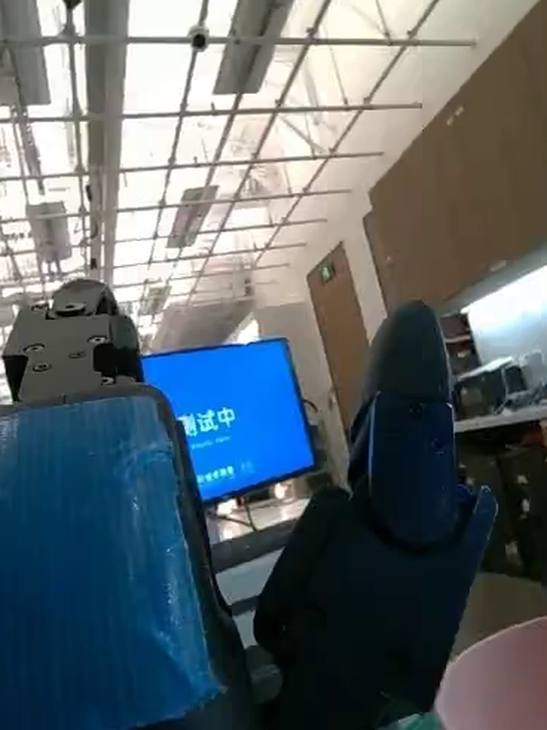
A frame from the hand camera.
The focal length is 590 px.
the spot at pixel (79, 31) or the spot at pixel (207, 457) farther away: The spot at pixel (79, 31).
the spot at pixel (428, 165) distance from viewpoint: 10.7 ft.
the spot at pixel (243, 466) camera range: 4.5 ft.
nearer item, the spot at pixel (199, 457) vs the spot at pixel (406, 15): The spot at pixel (199, 457).
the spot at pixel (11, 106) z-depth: 9.8 ft.
